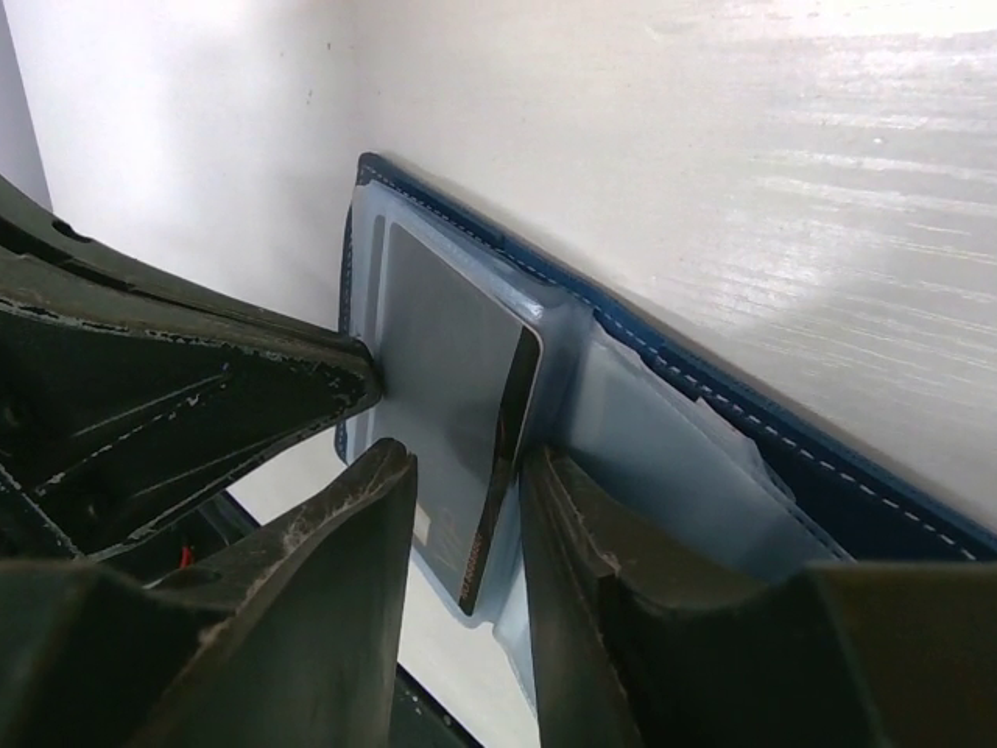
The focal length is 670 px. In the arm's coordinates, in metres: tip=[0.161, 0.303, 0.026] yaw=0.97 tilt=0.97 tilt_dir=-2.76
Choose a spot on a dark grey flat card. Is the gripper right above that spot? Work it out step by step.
Dark grey flat card: at (446, 374)
Where the gripper would land: (475, 449)
Gap right in the image ≈ -0.012 m
Gap up in the image ≈ 0.014 m
Image right, in the arm's axes = (cos(yaw), sin(yaw)) = (cos(0.97), sin(0.97)) = (0.565, 0.825)
Image up, in the arm's axes = (-sin(yaw), cos(yaw)) = (-0.825, 0.565)
Move = gap right * image right + gap up * image up = -0.012 * (0.565, 0.825) + 0.014 * (-0.825, 0.565) = (-0.018, -0.002) m
Goal = tip + move = (0.161, 0.303) + (-0.018, -0.002) = (0.143, 0.301) m
Length of the move = sqrt((-0.018)^2 + (-0.002)^2) = 0.018 m
Lined up (within 0.02 m)? 0.018 < 0.02, so yes
